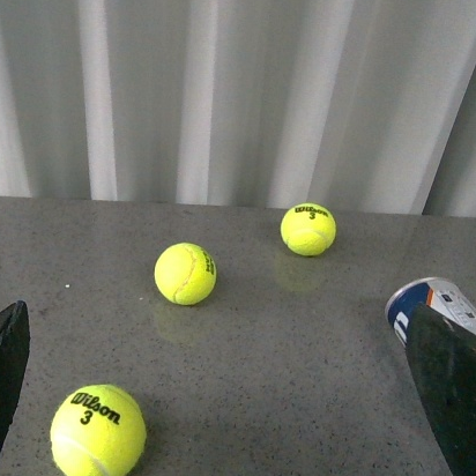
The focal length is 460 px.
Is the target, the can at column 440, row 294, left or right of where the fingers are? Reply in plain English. Aligning the TCP with the can at column 440, row 294 requires a shift to the right.
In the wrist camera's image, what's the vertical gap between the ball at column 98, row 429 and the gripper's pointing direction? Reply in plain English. On the wrist cam picture, the ball at column 98, row 429 is away from where the fingers aim, vertically, by 207 mm down.
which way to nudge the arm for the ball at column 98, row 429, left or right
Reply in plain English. Relative to my fingers, the ball at column 98, row 429 is on my left.
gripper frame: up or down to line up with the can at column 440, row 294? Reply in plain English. To aim directly at the can at column 440, row 294, the end effector must shift, in its own frame, down.
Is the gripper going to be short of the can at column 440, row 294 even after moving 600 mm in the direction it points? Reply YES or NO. NO
